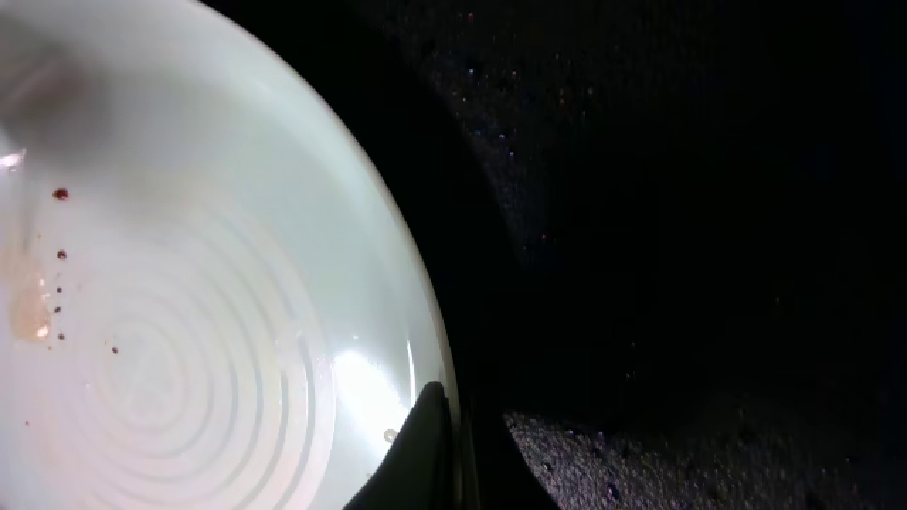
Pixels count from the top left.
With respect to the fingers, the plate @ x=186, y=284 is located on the left.
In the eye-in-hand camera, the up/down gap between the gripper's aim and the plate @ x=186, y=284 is 15 mm up.
